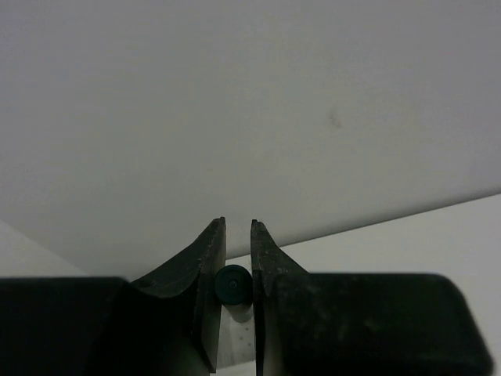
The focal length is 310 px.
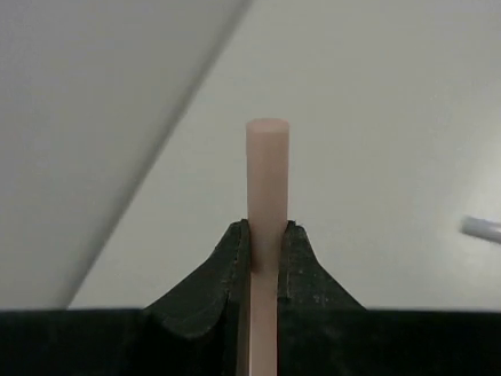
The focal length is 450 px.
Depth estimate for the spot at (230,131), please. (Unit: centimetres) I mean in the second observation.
46.5
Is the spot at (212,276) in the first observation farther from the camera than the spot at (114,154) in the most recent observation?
Nope
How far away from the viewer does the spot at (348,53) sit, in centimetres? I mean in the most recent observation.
43.7
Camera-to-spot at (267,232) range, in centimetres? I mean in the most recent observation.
13.2
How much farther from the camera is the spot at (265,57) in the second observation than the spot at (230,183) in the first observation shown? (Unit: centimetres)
12.9
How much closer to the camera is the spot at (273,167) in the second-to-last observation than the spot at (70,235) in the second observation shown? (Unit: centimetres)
12.5
